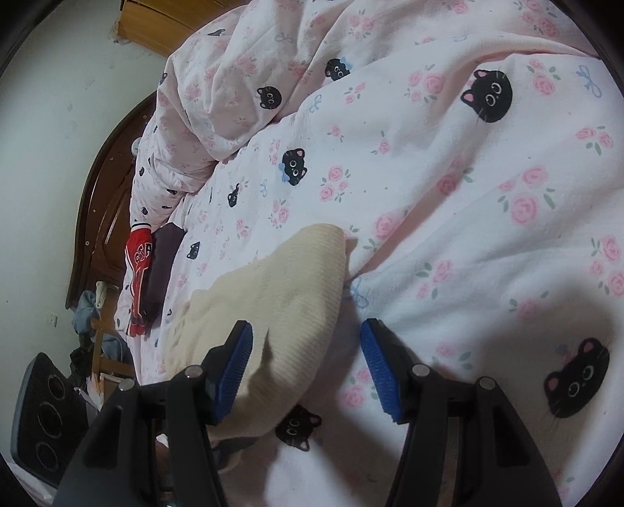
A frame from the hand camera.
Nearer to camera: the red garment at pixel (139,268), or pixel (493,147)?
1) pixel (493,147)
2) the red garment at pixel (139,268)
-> 1) pixel (493,147)
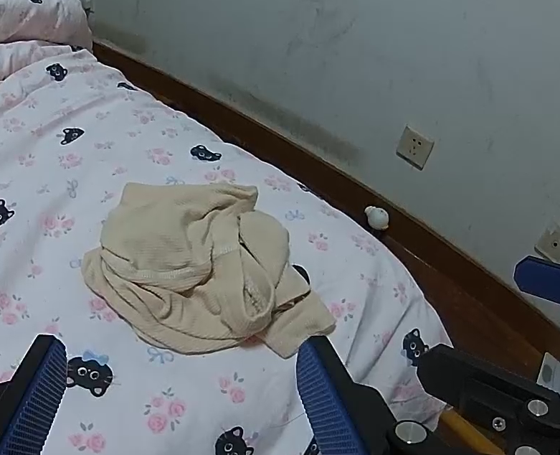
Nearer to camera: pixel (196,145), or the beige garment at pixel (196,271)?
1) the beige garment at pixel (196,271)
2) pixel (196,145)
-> 1) the beige garment at pixel (196,271)
